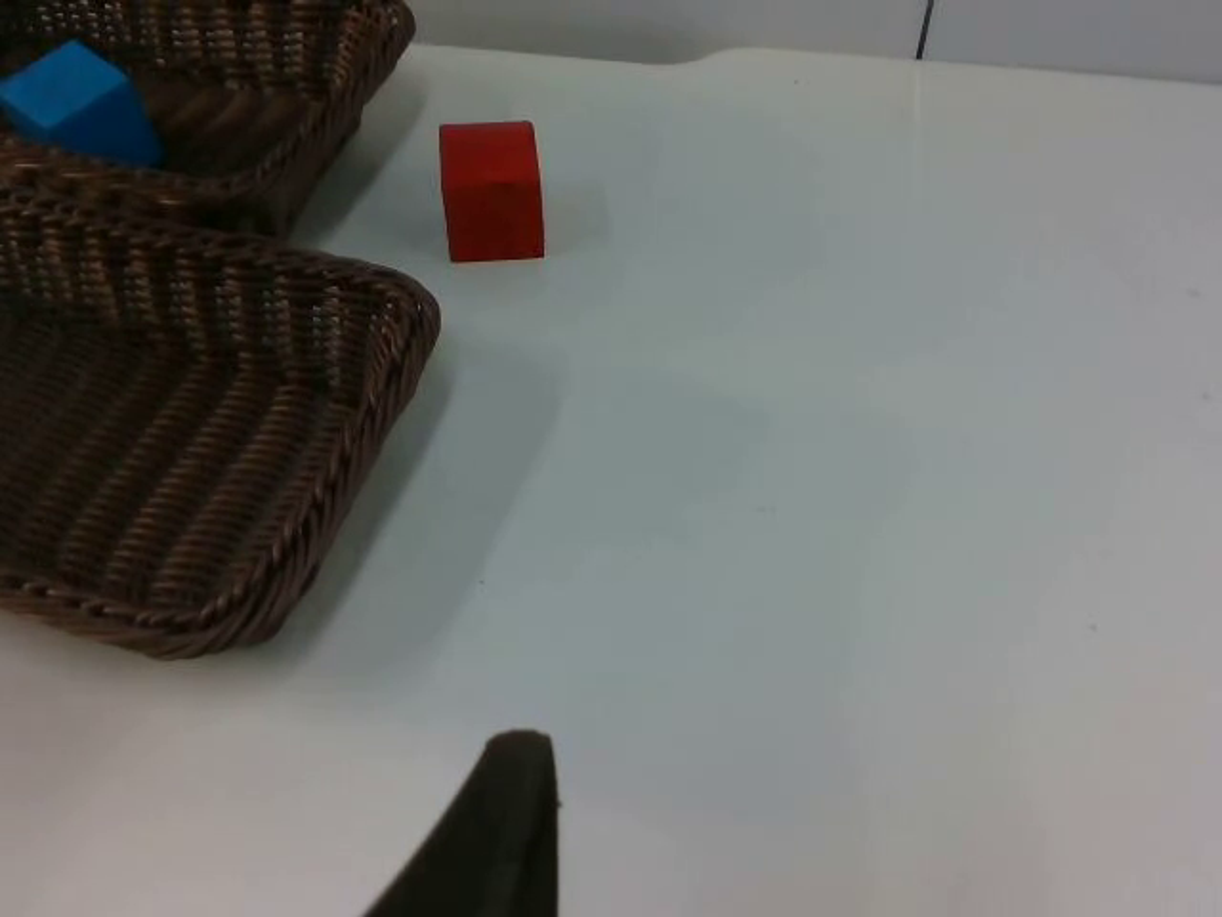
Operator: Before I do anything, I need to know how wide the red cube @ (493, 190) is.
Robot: I'd estimate 48 millimetres.
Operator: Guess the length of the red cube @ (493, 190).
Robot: 67 millimetres.
